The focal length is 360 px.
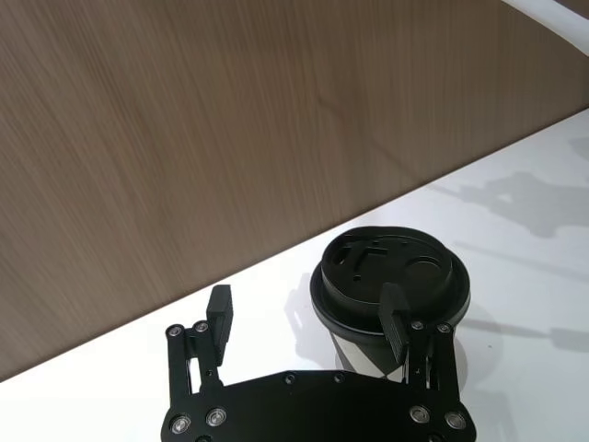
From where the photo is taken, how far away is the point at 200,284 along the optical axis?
0.394 metres

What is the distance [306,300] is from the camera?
340mm

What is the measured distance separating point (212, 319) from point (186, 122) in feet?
0.724

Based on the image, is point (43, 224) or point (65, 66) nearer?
point (65, 66)

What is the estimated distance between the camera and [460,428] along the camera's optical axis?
0.106 m

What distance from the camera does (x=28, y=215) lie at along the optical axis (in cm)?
29.6

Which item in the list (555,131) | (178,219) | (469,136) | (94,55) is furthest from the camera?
(555,131)

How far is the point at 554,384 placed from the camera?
229mm

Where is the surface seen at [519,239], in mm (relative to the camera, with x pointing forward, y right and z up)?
(354, 222, -17)

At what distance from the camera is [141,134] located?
31.2cm

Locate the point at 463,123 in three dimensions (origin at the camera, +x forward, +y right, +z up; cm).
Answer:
(48.4, 22.8, 13.3)

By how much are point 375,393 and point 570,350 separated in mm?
210

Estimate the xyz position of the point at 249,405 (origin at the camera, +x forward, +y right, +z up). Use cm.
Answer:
(11.5, -1.4, -5.9)

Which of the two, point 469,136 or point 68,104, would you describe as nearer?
point 68,104

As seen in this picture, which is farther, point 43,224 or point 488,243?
point 488,243

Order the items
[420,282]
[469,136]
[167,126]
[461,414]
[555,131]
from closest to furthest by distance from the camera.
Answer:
[461,414] → [420,282] → [167,126] → [469,136] → [555,131]

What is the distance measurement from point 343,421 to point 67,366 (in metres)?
0.327

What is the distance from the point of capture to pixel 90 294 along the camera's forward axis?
0.343m

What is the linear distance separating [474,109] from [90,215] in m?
0.476

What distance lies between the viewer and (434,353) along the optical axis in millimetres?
142

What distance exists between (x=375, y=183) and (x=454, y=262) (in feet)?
0.871

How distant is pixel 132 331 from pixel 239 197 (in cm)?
17.2

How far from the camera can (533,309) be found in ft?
0.920
